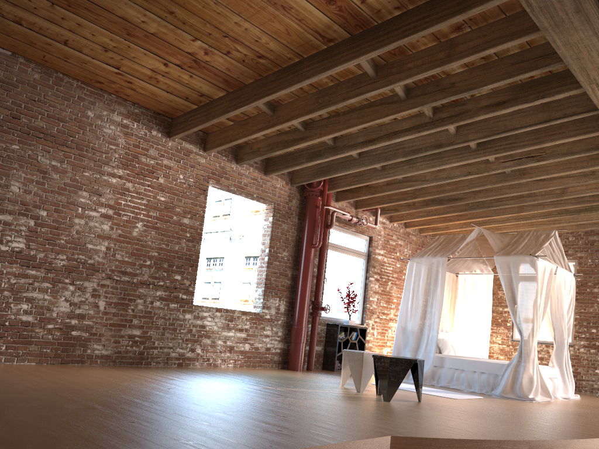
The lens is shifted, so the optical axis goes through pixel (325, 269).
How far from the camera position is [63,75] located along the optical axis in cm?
606

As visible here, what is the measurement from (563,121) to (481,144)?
137 centimetres

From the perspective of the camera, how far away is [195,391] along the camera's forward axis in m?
4.96

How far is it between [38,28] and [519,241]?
708cm

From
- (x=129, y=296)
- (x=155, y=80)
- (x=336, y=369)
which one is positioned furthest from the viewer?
(x=336, y=369)

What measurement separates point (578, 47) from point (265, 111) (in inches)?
144

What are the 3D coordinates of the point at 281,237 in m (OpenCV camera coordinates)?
(-0.73, -0.53, 8.63)

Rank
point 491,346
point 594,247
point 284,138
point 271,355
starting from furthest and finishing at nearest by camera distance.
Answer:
1. point 491,346
2. point 594,247
3. point 271,355
4. point 284,138

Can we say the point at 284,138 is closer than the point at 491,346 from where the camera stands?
Yes

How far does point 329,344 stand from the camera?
30.6ft

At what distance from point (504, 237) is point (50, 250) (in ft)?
22.0

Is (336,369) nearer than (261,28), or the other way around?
(261,28)

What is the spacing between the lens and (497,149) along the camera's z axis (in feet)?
22.9

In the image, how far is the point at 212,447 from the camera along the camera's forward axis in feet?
9.35

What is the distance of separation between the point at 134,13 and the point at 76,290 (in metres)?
3.19

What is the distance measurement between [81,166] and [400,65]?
3910 millimetres

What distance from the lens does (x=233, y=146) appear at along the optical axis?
311 inches

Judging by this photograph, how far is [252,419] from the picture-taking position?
3.81 m

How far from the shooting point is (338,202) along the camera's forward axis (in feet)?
31.6

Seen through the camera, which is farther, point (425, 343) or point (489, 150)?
point (425, 343)

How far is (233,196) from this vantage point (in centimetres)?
2726

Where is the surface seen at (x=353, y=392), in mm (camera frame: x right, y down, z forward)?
(341, 1485, 6203)

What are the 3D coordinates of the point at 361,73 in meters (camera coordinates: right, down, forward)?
(0.38, -2.14, 5.63)
